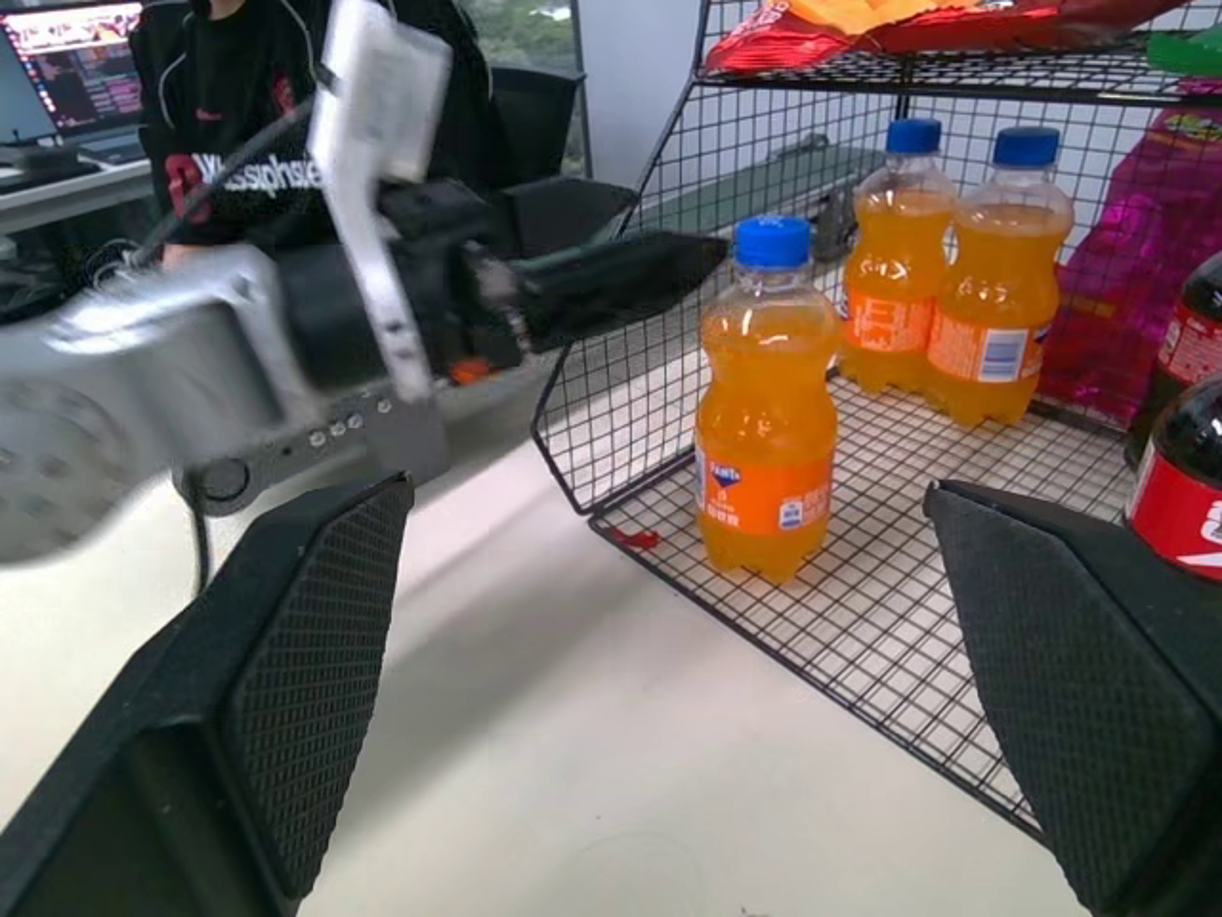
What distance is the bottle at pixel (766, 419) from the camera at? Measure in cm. Looks like 30.6 centimetres.
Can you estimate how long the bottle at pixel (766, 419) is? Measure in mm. It measures roughly 156 millimetres.
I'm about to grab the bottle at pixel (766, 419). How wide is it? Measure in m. The bottle at pixel (766, 419): about 0.053 metres.
